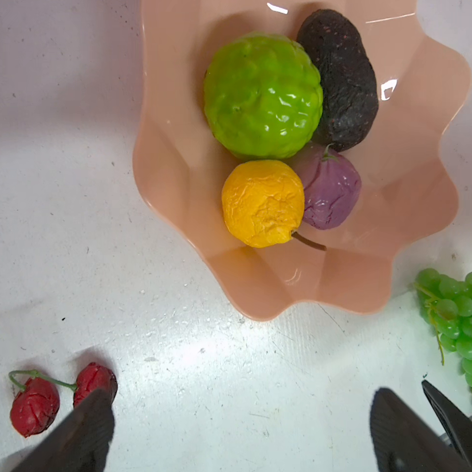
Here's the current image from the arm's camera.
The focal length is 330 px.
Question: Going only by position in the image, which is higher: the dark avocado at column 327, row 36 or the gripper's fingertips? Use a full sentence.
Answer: The dark avocado at column 327, row 36 is higher in the image.

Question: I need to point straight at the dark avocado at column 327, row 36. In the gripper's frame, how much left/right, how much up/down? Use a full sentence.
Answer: To center the dark avocado at column 327, row 36 on the tool axis, the gripper moves 6.3 cm to the right and 9.3 cm up.

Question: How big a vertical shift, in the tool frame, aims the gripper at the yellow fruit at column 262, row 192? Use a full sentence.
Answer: In the tool frame, the up-or-down offset from the tool line to the yellow fruit at column 262, row 192 is 1.6 cm up.

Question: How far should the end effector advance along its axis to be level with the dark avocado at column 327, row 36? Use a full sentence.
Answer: Along the tool axis, the dark avocado sits beyond the tool tip by 18.7 cm.

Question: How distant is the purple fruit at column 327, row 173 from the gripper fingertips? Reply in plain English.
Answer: Straight-line range from the fingertips to the purple fruit at column 327, row 173: 16.3 cm.

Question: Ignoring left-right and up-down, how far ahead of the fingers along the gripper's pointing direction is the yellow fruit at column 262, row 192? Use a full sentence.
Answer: The approach-axis offset between the TCP and the yellow fruit at column 262, row 192 is 12.0 cm.

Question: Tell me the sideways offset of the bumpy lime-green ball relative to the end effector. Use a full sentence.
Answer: I need to move sideways to line up with the bumpy lime-green ball, and the move is 1.6 cm to the right.

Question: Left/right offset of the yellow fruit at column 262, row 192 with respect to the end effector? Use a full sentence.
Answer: With respect to the gripper tips, the lateral displacement of the yellow fruit at column 262, row 192 is 1.6 cm to the right.

